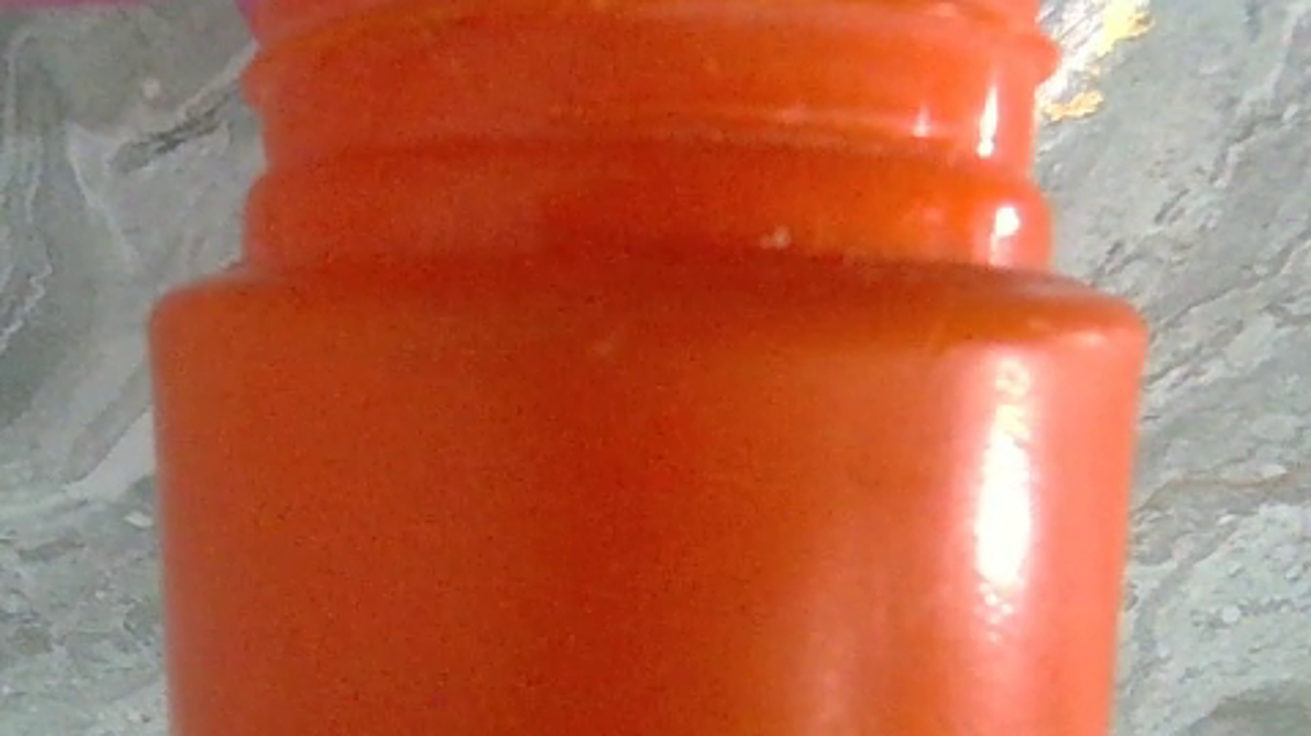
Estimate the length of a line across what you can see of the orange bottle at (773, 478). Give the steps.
True size ≈ 5.4 cm
Edges: (162, 478), (1126, 478)
Size in the image = 1126 − 162 = 964 px
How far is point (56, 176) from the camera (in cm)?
10.2
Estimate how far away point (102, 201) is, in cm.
10.3
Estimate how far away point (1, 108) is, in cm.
9.8
